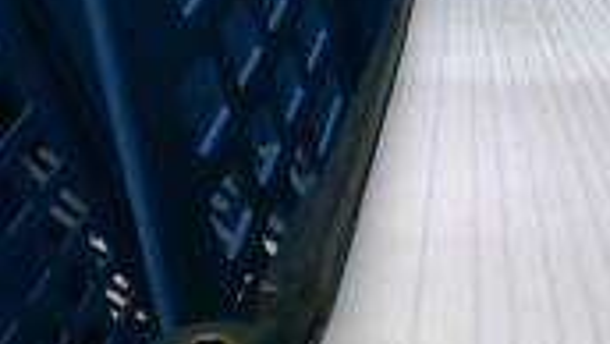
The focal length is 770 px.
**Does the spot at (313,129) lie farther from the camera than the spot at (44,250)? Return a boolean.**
false

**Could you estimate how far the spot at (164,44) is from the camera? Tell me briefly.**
Roughly 9.9 cm.

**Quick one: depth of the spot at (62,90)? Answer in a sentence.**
I'd estimate 22.3 cm.

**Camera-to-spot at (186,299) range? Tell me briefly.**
10.5 cm from the camera.

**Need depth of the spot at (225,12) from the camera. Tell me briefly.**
12.5 cm from the camera.

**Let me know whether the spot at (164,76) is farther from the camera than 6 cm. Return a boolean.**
true

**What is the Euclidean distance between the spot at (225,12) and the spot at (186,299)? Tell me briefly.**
Estimated: 4.6 cm.

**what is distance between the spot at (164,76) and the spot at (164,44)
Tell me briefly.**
About 0.6 cm.

